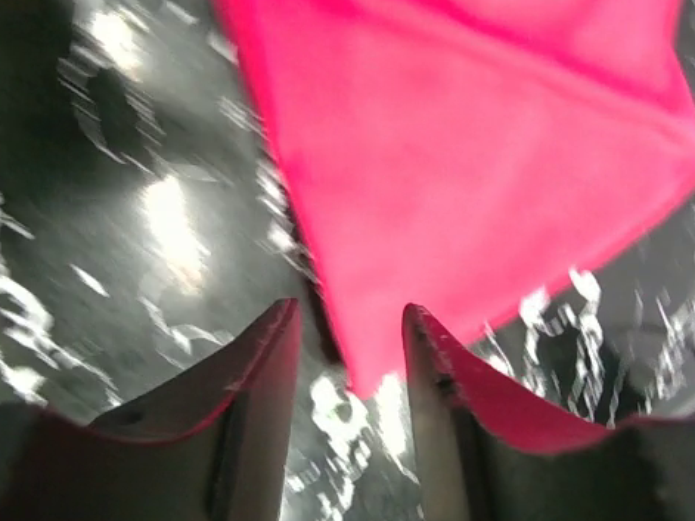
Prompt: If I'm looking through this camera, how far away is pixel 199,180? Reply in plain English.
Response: The depth is 19.2cm.

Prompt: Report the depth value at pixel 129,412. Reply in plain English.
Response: 7.6cm.

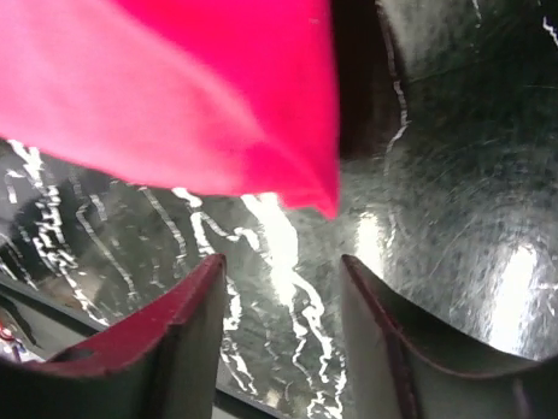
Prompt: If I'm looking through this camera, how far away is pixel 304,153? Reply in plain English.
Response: The depth is 13.9cm.

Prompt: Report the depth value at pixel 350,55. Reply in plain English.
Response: 13.4cm.

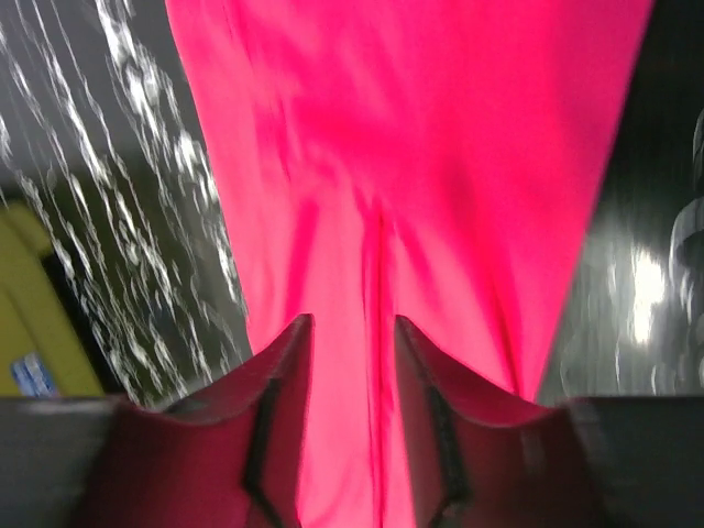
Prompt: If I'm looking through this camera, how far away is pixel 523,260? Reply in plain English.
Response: The depth is 18.9cm.

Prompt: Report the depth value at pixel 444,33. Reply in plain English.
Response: 16.6cm.

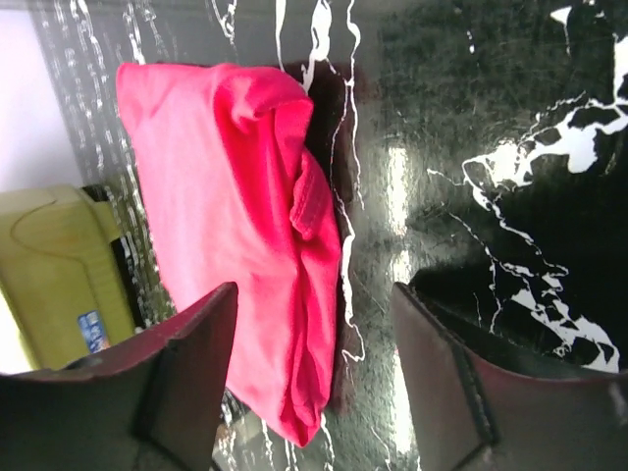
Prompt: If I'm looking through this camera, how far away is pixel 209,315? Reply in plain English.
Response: The depth is 11.0cm.

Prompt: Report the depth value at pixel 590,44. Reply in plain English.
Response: 8.5cm.

